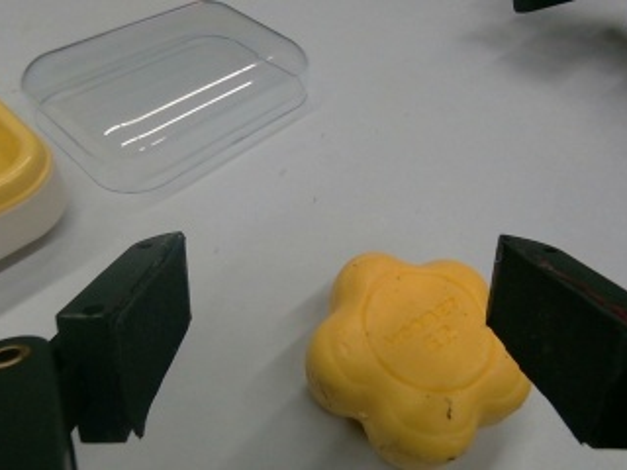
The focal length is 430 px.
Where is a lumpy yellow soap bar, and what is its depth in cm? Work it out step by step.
Pixel: (414, 373)
Edge pixels: (342, 270), (475, 432)
Span in the image = √((475 − 342)² + (432 − 270)²) = 210 px
True span ≈ 5.8 cm
Distance = focal length × true span / span in the image = 430 × 5.8 / 210 = 11.9 cm
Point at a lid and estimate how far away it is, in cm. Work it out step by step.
Pixel: (155, 93)
Edge pixels: (52, 138), (302, 52)
Span in the image = √((302 − 52)² + (138 − 52)²) = 264 px
True span ≈ 15.4 cm
Distance = focal length × true span / span in the image = 430 × 15.4 / 264 = 25.1 cm
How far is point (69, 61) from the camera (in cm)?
24.6
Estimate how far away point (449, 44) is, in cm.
29.5
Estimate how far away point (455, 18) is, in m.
0.320
